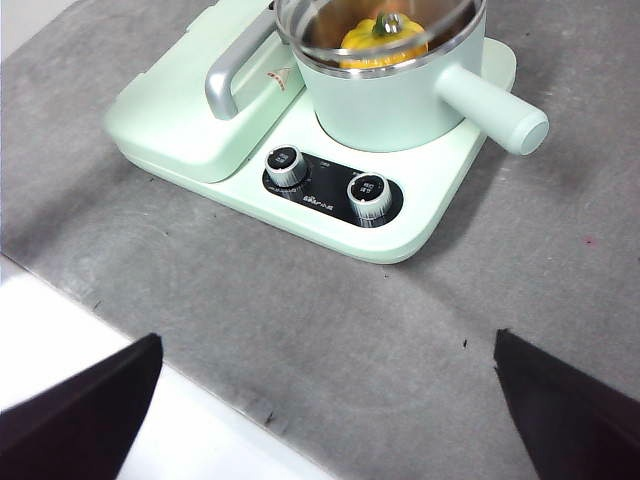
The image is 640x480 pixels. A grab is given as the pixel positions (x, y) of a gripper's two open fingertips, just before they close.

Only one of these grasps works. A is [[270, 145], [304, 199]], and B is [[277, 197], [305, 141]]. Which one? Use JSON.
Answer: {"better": "A", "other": "blocked"}

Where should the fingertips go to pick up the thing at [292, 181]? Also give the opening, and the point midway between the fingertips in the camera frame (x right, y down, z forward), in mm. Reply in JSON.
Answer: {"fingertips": [[273, 142], [306, 199]], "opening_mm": 80, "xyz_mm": [-34, -61, 399]}

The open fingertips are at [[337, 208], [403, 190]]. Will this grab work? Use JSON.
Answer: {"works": true}

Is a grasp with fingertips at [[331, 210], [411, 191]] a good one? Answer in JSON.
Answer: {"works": true}

